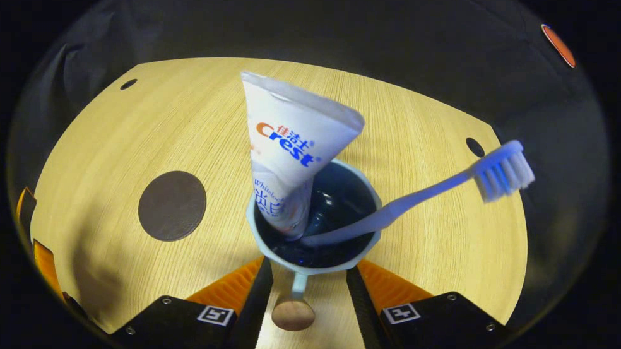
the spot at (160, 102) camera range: 25.8 cm
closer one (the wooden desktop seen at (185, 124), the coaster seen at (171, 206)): the coaster
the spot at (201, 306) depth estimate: 6.4 cm
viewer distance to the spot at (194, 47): 30.0 cm
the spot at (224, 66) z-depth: 32.1 cm
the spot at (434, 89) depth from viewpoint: 30.9 cm
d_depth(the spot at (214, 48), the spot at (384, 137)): 4.3 cm
